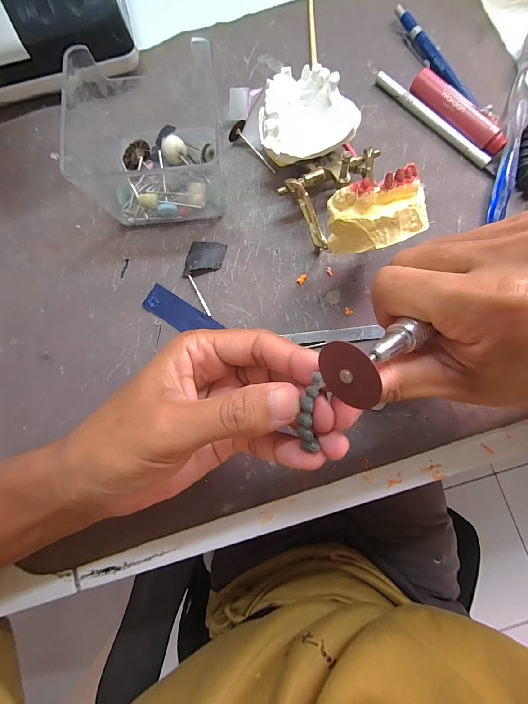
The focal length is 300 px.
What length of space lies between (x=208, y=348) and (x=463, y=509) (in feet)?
3.954

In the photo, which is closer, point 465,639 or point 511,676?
point 511,676

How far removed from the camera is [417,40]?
0.252m

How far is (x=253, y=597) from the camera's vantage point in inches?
15.50

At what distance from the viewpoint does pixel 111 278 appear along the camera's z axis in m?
0.233

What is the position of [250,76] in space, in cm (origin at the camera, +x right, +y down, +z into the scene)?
(-1.1, -23.7, 25.9)

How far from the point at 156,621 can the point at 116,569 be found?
238mm

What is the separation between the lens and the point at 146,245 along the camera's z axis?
0.777 ft

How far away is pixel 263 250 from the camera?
23.3 cm

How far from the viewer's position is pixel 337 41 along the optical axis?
261 millimetres

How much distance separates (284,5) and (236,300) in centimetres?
27.7

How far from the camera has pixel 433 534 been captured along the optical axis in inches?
15.22

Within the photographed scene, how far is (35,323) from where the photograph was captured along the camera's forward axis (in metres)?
0.229

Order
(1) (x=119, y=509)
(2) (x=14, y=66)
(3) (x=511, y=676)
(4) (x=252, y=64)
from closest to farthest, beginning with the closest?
1. (1) (x=119, y=509)
2. (3) (x=511, y=676)
3. (2) (x=14, y=66)
4. (4) (x=252, y=64)

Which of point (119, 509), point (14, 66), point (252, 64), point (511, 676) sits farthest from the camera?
point (252, 64)

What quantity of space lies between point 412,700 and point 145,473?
229mm

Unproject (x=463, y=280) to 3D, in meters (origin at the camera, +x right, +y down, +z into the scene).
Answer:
(0.073, -0.026, 0.110)

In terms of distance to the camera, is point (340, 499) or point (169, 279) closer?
point (340, 499)

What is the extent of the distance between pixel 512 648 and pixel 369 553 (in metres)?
0.209

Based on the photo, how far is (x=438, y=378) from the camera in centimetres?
12.9

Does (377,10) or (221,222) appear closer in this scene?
(221,222)

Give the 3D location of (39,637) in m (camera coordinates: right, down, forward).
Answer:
(-0.377, 0.478, 0.504)

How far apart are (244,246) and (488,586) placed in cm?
127.4
